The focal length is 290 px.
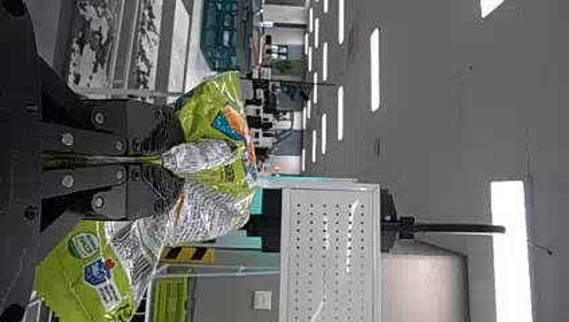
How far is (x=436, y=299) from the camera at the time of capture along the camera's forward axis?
2.149m

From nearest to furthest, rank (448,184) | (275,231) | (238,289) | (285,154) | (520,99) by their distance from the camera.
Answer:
(275,231), (520,99), (238,289), (448,184), (285,154)

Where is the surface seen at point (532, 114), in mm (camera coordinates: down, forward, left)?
(-266, 1693, -1457)

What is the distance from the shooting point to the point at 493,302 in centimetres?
191.4

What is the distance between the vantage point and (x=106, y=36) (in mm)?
2044

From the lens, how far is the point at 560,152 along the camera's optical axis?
151.2 cm

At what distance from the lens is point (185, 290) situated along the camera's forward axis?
5.942 feet

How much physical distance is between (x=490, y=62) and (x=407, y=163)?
54.38 inches

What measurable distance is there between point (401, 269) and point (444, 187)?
33.56 inches

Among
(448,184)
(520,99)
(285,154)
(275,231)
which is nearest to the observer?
(275,231)

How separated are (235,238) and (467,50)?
2.364 m

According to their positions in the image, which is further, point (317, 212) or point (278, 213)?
point (278, 213)

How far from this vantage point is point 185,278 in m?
1.832

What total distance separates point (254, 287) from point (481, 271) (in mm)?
1625

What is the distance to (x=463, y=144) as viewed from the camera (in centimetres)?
230.0

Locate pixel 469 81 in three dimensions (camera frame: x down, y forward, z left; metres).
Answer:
(-0.621, 2.272, -1.454)

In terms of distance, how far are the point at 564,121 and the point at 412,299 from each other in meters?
1.491

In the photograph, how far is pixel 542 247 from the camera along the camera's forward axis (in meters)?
1.575

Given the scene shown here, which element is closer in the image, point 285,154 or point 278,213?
point 278,213

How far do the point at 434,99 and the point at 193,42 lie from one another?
227.1 centimetres

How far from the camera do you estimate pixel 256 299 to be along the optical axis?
2125mm

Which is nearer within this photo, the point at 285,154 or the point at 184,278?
the point at 184,278

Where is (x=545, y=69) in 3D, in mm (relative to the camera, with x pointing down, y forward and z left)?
(-512, 1624, -1471)
